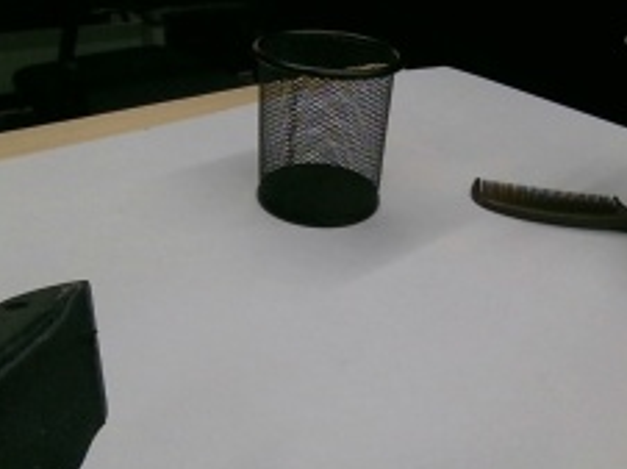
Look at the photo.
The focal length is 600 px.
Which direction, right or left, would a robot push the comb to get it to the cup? left
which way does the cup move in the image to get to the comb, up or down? down
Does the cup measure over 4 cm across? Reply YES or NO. YES
